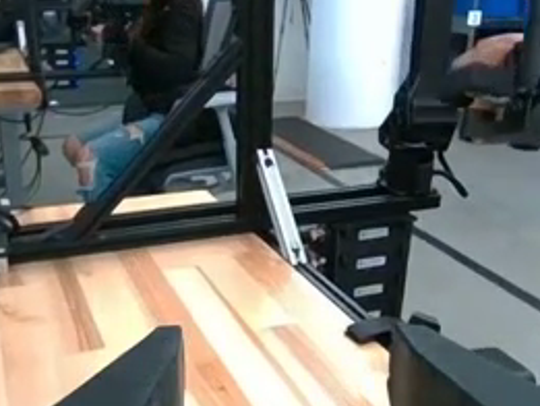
Of the point at [301, 50] and the point at [27, 373], the one farther from the camera is the point at [301, 50].
Of the point at [412, 349] and the point at [232, 295], the one farther from the camera is the point at [232, 295].
Of the point at [131, 204] and the point at [276, 288], the one farther from the camera is the point at [131, 204].
The depth of the point at [181, 123] is 79.5 centimetres.
Straight-line distance, the point at [27, 373] to the point at [181, 123]: 35.9 centimetres.
distance from the point at [412, 349] to the point at [276, 288] is roughly 62.3 centimetres
